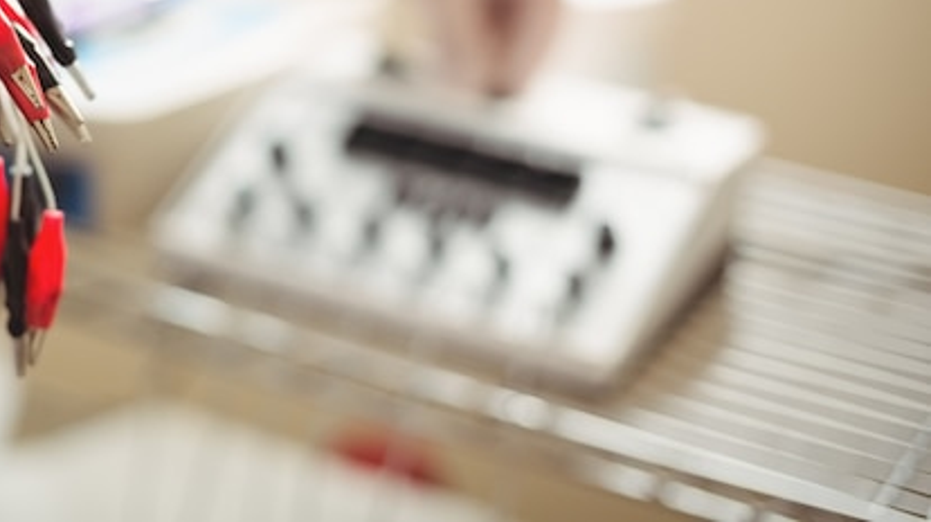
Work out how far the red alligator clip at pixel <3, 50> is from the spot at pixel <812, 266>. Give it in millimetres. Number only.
527
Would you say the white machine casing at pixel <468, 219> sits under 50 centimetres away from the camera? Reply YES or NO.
NO.
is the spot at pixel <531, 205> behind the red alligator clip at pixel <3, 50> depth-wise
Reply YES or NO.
YES.
